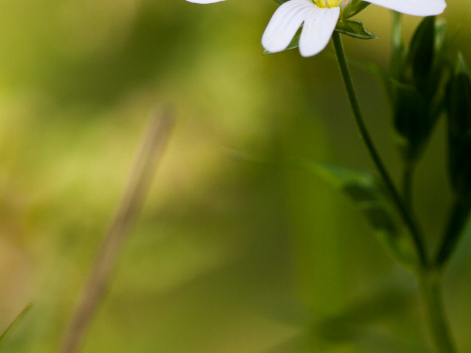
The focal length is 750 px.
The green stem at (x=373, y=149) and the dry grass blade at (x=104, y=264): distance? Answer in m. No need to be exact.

~0.04 m

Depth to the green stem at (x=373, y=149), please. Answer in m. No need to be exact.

~0.06 m

